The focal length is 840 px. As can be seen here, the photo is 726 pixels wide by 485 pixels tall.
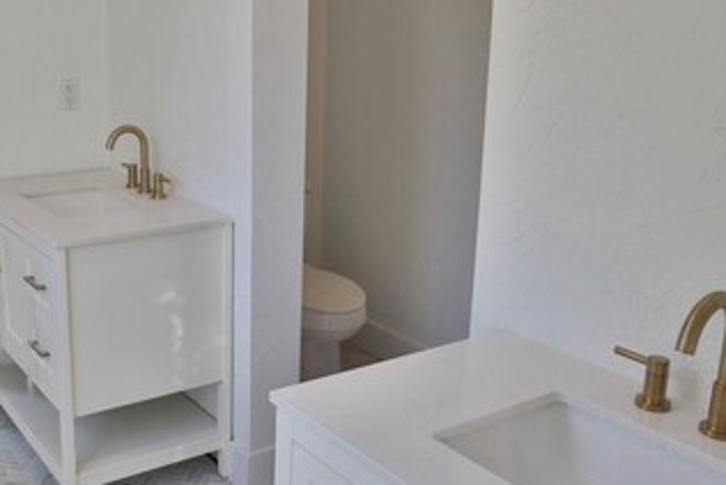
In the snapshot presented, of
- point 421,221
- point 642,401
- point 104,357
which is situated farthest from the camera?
point 421,221

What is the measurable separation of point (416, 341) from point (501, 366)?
72.8 inches

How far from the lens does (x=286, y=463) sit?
147cm

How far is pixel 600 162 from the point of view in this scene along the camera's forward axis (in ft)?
5.05

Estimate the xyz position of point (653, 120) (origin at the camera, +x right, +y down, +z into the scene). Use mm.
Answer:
(461, -199, 1453)

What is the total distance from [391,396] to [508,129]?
1.90 feet

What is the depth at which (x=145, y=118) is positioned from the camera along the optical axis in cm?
278

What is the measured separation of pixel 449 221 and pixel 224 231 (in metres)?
1.07

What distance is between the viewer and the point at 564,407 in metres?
1.52

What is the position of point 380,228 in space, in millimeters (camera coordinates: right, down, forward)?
(60, -58, 3487)

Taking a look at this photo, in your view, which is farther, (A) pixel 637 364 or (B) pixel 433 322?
(B) pixel 433 322

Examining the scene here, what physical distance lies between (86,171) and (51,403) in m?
0.93

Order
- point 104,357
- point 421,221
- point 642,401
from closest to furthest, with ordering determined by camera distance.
point 642,401
point 104,357
point 421,221

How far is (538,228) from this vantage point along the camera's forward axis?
1.66 meters

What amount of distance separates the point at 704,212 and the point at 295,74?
1.25 meters

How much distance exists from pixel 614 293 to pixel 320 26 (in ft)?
7.41

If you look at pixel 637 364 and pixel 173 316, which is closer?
pixel 637 364

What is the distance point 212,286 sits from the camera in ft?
7.99

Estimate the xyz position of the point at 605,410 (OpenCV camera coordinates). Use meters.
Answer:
(0.38, 0.27, 1.46)

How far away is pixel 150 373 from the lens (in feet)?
7.78

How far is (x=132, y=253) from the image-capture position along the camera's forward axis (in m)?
2.24

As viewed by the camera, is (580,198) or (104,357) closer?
(580,198)

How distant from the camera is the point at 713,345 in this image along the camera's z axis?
1.44 m
